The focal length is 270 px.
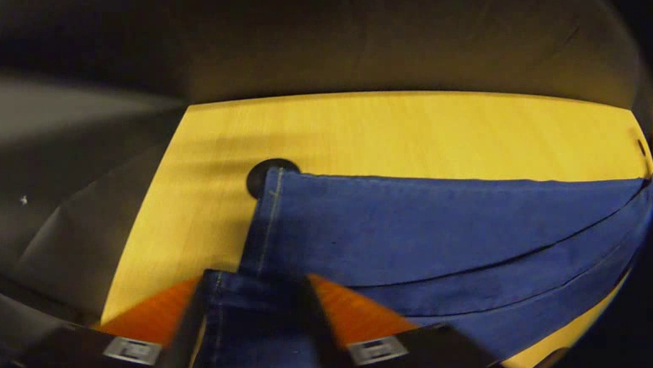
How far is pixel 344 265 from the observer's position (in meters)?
0.180

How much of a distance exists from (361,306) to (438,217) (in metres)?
0.121

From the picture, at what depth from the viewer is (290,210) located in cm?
20.7

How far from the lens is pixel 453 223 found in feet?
0.665

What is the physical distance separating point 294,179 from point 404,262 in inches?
4.51

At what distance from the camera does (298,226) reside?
200 millimetres

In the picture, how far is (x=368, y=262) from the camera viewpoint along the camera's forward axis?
0.595ft

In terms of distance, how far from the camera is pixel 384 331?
0.293ft

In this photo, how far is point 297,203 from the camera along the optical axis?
0.691 feet

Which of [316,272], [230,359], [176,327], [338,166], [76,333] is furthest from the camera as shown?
[338,166]

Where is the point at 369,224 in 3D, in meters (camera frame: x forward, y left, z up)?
(0.201, -0.034, -0.035)

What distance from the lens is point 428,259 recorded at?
181 mm

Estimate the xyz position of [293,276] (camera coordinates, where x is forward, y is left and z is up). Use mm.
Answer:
(177, 20, -73)

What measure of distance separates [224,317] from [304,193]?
123mm

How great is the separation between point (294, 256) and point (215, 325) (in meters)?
0.077

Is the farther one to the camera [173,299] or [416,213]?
[416,213]

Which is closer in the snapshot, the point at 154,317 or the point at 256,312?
the point at 154,317

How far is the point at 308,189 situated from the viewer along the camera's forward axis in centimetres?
21.7

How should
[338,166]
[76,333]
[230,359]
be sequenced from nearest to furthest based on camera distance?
[76,333]
[230,359]
[338,166]

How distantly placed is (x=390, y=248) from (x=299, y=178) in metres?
0.097

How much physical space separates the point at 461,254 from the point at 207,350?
18.7 cm

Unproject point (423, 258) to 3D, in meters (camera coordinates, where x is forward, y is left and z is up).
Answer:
(0.182, -0.073, -0.061)

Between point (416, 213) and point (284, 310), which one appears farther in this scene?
point (416, 213)
